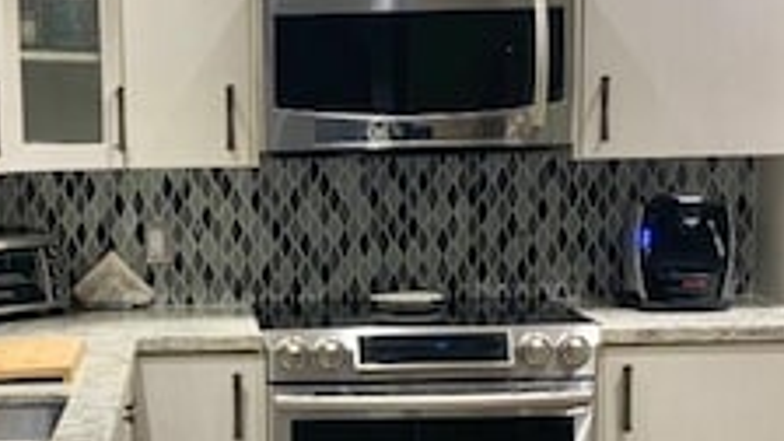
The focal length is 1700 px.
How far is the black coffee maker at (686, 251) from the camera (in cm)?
425.8
